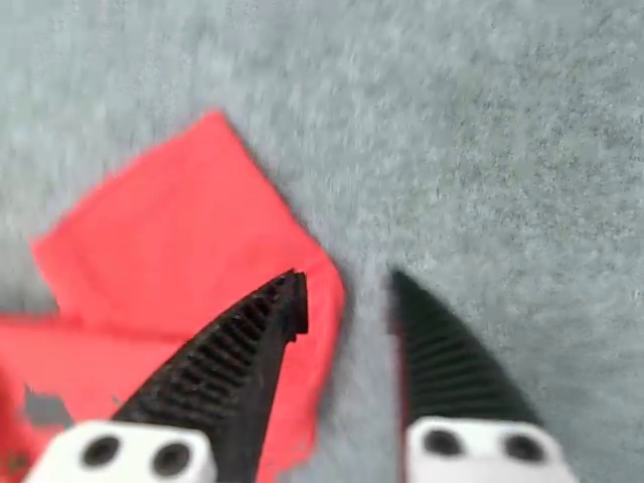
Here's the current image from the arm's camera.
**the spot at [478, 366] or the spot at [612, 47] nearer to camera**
The spot at [478, 366].

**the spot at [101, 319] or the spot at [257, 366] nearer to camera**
The spot at [257, 366].

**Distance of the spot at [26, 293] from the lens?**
9.0 inches.

